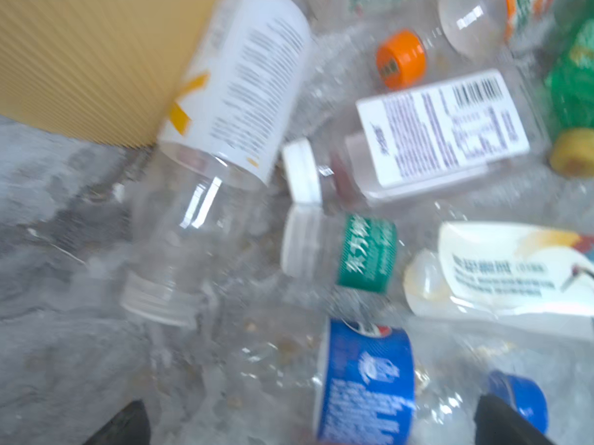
What's the length of the vector from pixel <101, 131> to pixel <367, 188>? In millimeters, please.

171 millimeters

What's the length of the vector from pixel <333, 359> to pixel <236, 47>? In millimeters, please.

158 millimeters

What's the length of the vector from pixel <298, 281> to pixel <184, 326>? In millimeters, please.

77 millimeters

